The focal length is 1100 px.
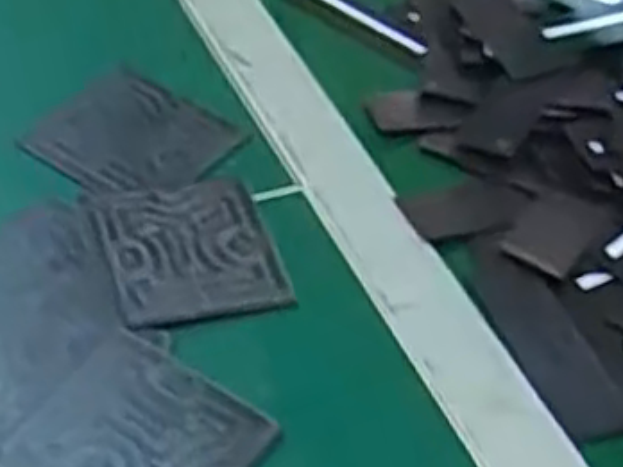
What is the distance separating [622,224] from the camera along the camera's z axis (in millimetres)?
529

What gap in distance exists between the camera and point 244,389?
42.5 cm

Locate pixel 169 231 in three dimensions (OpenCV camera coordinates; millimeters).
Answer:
(-62, -1, 480)

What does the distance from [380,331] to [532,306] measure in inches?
2.87

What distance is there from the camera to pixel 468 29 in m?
0.611

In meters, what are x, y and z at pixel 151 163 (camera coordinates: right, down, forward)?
(-0.075, -0.032, 0.513)

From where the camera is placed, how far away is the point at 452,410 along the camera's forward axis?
445 mm

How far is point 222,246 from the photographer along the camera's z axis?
48.1cm

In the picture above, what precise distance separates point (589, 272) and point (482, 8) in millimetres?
185

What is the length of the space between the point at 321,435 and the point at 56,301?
0.122 meters

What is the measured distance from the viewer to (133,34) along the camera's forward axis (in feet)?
2.554

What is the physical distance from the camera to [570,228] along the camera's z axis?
52.2 centimetres

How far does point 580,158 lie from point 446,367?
0.490 feet

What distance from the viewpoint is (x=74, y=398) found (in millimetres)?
407

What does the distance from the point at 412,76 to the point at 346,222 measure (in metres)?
0.125

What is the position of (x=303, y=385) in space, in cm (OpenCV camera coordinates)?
(-0.3, 6.0, 43.2)

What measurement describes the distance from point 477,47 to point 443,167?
88 millimetres

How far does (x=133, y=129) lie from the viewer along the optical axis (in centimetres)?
52.6
